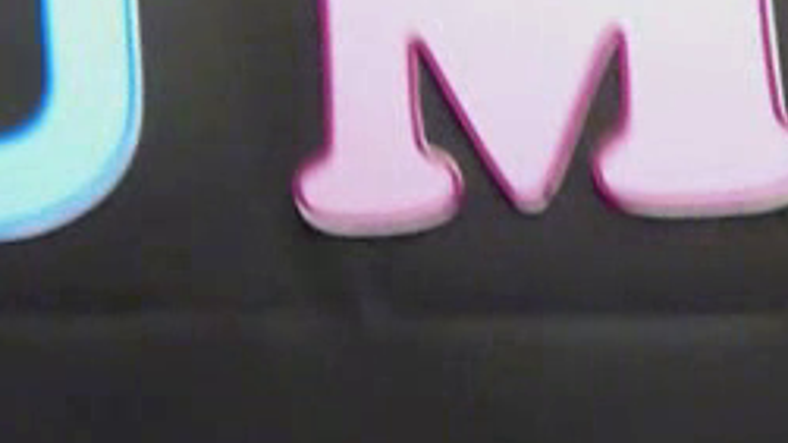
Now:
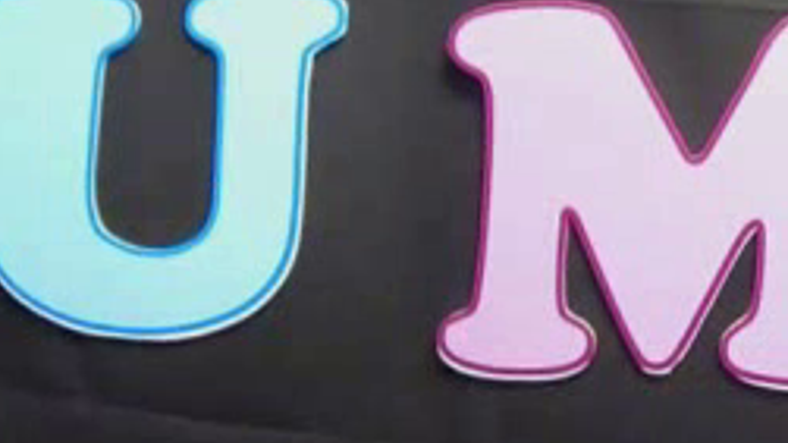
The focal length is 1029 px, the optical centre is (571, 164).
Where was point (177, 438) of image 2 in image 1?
[46, 339]
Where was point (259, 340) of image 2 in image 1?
[112, 221]
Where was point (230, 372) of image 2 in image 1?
[89, 260]
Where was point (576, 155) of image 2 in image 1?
out of view
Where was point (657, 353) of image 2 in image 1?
[529, 186]
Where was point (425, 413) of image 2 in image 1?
[292, 276]
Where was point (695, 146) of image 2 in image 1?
out of view
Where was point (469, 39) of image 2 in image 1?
out of view
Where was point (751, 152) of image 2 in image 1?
out of view
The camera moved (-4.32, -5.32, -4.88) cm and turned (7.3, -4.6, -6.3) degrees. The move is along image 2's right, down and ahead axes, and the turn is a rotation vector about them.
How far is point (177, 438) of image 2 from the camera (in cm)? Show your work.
In image 1: (46, 339)
Lens distortion: too large to triangulate
Estimated depth: about 75.8 cm
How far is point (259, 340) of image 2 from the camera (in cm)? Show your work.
In image 1: (112, 221)
Lens distortion: too large to triangulate
Estimated depth: about 76.5 cm
